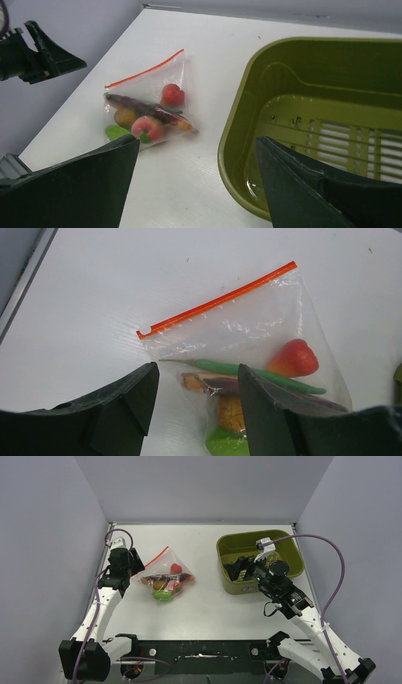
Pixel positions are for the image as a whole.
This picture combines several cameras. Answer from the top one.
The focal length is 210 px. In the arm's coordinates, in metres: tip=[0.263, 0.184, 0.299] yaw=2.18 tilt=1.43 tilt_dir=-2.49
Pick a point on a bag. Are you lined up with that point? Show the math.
Bag: pixel (147, 111)
Spot straight below the gripper: (226, 179)
Error right in the picture ≈ -0.197 m
Error up in the picture ≈ 0.193 m
Picture right, in the arm's axes = (cos(yaw), sin(yaw)) = (cos(2.18), sin(2.18)) = (-0.572, 0.820)
Picture up, in the arm's axes = (-sin(yaw), cos(yaw)) = (-0.820, -0.572)
Move = error right · picture right + error up · picture up = -0.197 · (-0.572, 0.820) + 0.193 · (-0.820, -0.572) = (-0.046, -0.272) m
New position = tip + move = (0.263, 0.184) + (-0.046, -0.272) = (0.217, -0.088) m
Length of the move = √((-0.046)² + (-0.272)²) = 0.276 m
Lined up (within 0.02 m)? 0.276 ≥ 0.02, so no
